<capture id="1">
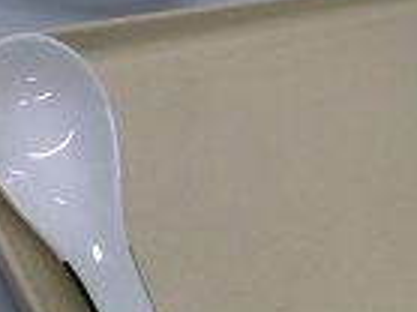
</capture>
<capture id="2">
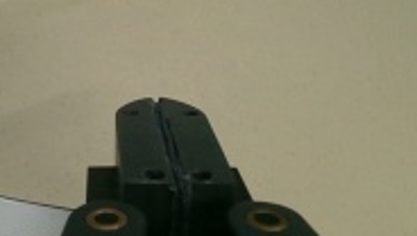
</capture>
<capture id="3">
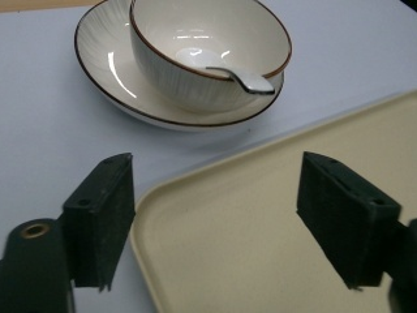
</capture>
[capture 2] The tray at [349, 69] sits 20 centimetres from the camera.
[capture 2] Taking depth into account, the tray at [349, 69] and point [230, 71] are 5 centimetres apart.
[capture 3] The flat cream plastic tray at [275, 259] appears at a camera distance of 18 centimetres.
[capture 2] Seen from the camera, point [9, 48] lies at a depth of 13 centimetres.
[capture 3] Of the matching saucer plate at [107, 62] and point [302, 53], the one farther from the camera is point [302, 53].
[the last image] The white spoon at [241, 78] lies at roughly 16 centimetres from the camera.
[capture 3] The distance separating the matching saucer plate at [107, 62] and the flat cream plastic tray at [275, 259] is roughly 20 centimetres.
